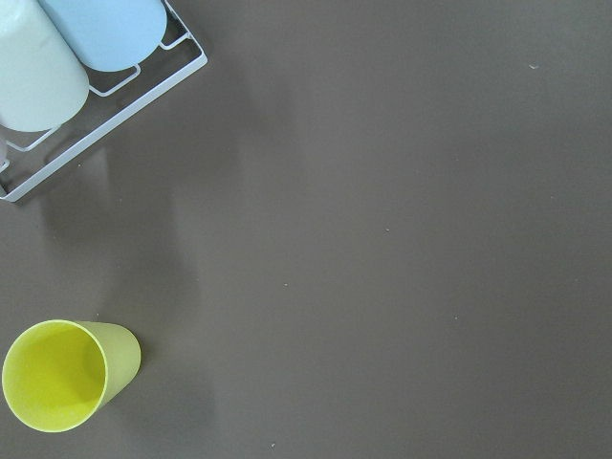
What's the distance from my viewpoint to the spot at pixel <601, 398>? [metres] 0.367 m
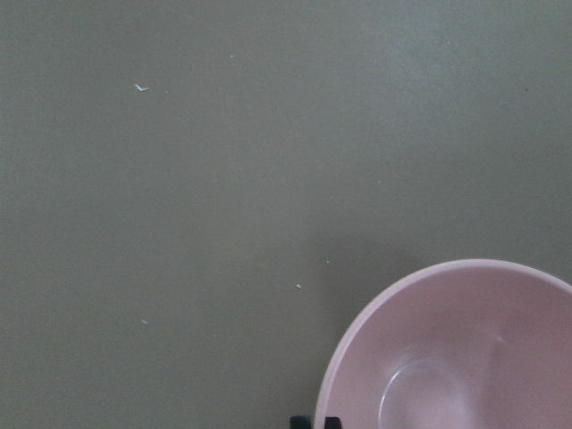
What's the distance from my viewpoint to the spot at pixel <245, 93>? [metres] 0.226 m
